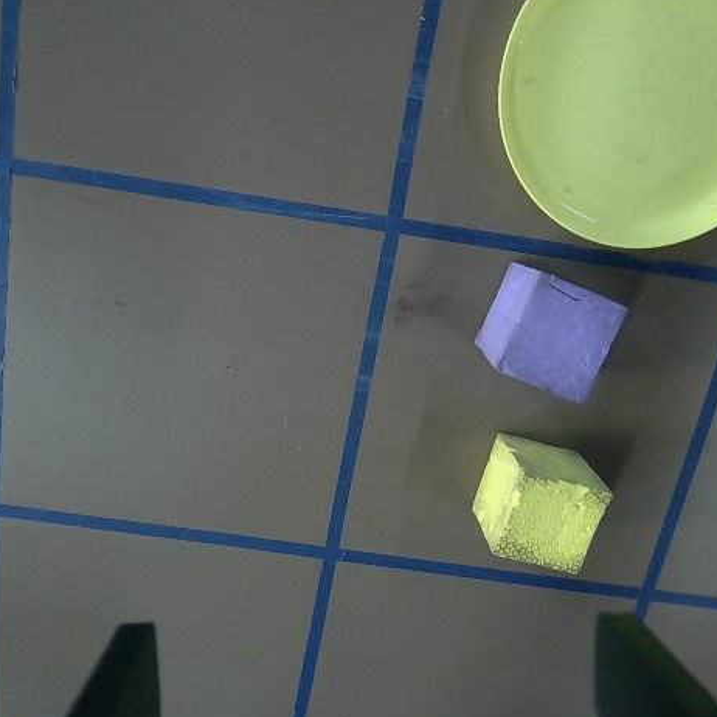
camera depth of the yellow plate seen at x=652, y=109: 43.7 cm
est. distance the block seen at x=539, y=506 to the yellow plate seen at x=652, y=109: 25.3 cm
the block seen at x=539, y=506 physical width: 8.2 cm
